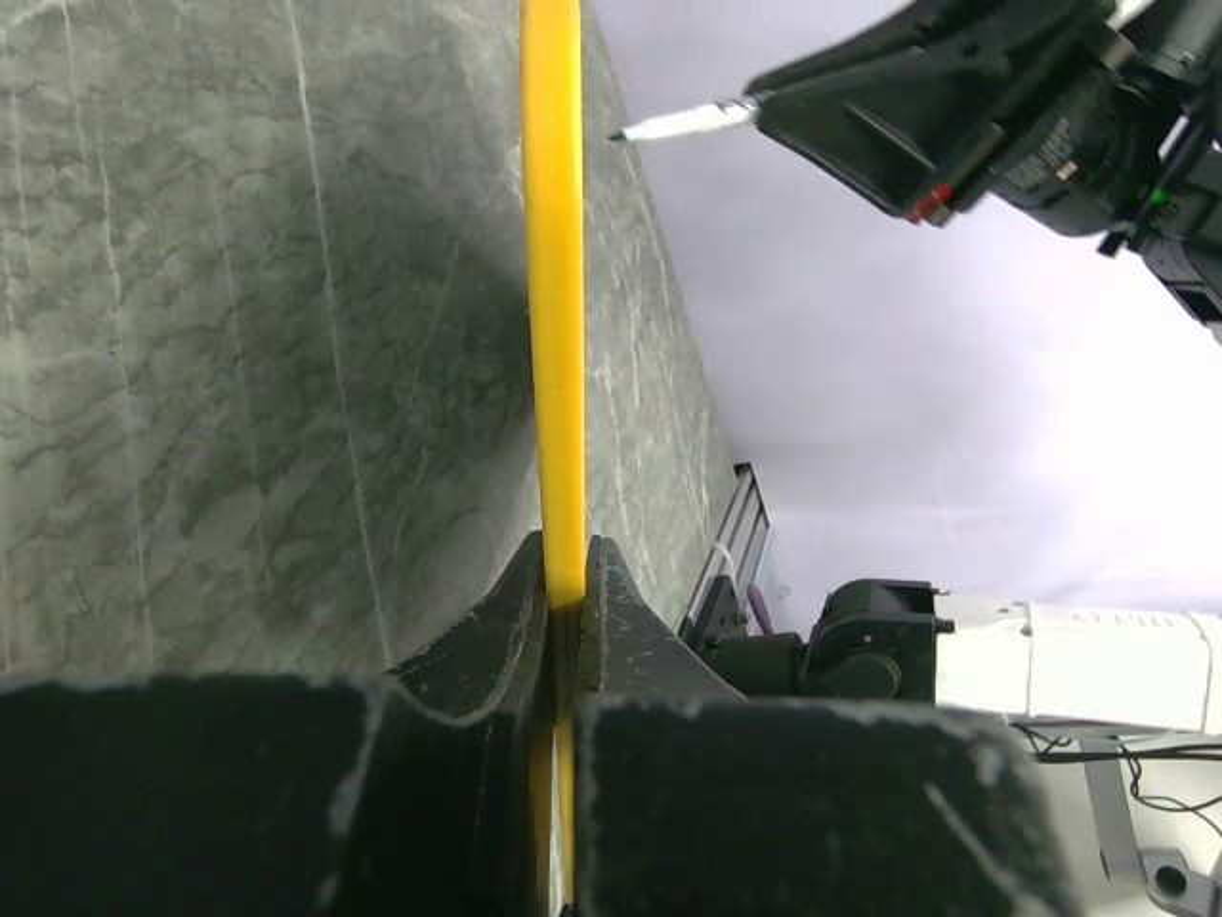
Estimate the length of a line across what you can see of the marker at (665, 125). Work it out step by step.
Actual size ≈ 5.9 cm
Edge pixels: (609, 137), (759, 107)
Size in the image = √((759 - 609)² + (137 - 107)²) = 153 px
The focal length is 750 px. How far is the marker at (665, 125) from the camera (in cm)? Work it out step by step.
Depth = focal length · actual size / size in the image = 750 · 5.9 / 153 = 28.9 cm
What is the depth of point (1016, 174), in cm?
32.0
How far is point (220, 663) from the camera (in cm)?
19.0
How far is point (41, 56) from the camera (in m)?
0.178
